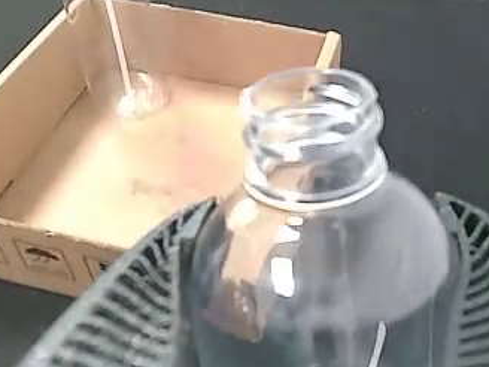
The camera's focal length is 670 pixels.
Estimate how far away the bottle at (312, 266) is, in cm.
10.6
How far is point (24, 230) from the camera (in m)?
0.269
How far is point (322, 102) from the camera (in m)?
0.102
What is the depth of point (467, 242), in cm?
10.8
